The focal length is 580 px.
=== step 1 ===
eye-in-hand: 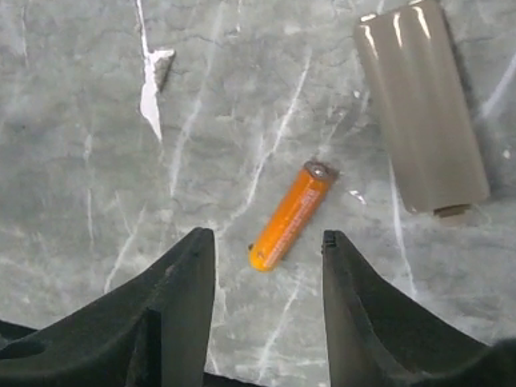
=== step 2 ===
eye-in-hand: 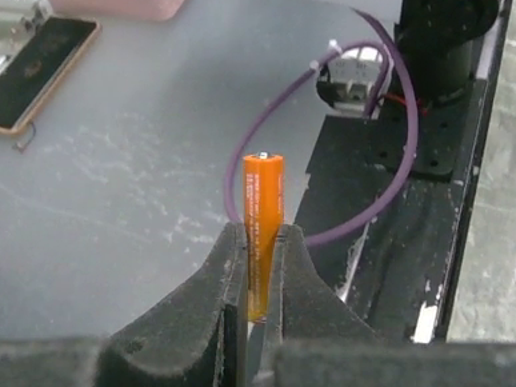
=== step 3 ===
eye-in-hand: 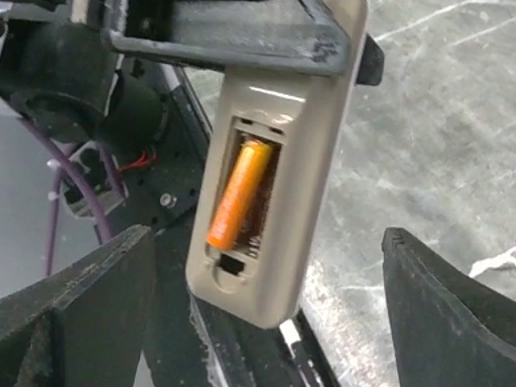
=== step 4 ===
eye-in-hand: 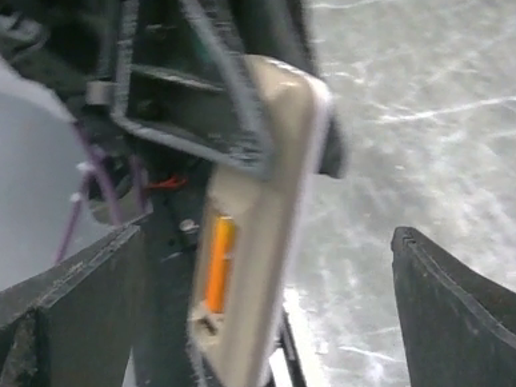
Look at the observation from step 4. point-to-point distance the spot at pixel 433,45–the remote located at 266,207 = 32.7 centimetres
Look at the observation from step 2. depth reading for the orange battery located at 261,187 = 14.4 centimetres
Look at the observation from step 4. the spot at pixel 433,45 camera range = 47.1 centimetres
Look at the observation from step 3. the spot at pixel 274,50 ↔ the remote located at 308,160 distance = 4.0 centimetres
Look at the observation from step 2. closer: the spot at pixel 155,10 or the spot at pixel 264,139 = The spot at pixel 264,139
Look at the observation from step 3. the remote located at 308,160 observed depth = 20.4 centimetres
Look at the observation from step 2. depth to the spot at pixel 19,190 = 53.8 centimetres
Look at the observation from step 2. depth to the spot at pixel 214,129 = 52.5 centimetres
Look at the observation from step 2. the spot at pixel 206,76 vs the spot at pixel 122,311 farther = The spot at pixel 206,76
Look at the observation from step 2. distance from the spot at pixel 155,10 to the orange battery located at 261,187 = 53.6 centimetres
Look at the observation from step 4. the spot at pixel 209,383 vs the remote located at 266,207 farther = The spot at pixel 209,383
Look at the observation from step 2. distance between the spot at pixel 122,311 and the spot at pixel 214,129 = 18.0 centimetres
